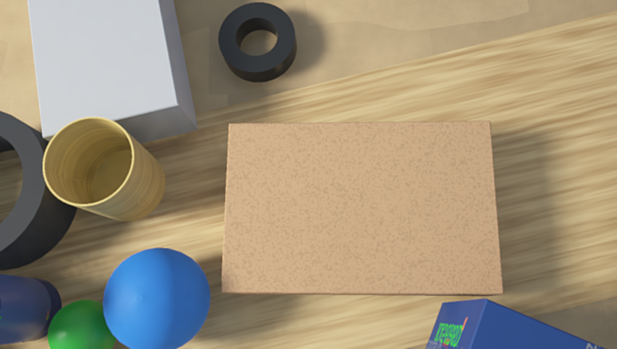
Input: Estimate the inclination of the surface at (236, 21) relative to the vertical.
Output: 89°
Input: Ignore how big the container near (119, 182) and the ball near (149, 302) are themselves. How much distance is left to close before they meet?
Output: 1.2 in
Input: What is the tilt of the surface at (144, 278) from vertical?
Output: 67°
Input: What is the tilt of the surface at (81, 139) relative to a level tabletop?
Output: 89°
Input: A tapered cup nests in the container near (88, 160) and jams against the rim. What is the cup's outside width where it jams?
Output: 2.2 in
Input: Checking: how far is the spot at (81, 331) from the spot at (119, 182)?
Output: 4.4 in
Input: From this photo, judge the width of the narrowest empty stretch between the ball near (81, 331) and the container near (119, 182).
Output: 2.2 in
